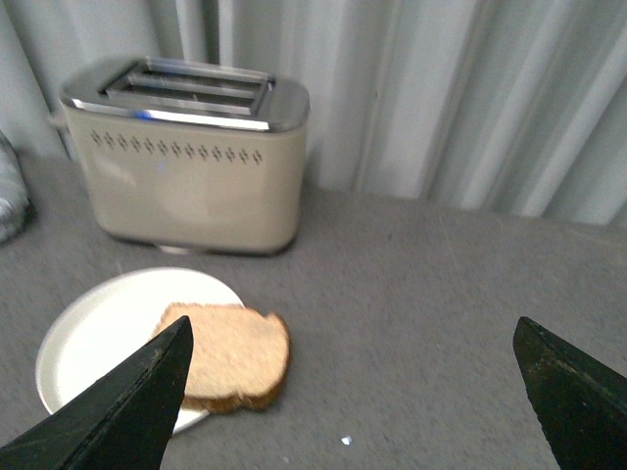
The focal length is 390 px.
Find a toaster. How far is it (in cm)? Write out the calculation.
Location: (190, 147)
Edges: (75, 145), (303, 166)
Apparent size = sqrt((303 - 75)^2 + (166 - 145)^2) = 229 px
Physical size ≈ 23.5 cm
Depth = focal length * physical size / apparent size = 390 * 23.5 / 229 = 40.0 cm
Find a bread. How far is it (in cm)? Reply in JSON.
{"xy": [240, 356], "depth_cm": 34.8}
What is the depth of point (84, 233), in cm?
49.3
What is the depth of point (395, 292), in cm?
47.4
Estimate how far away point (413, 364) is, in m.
0.40
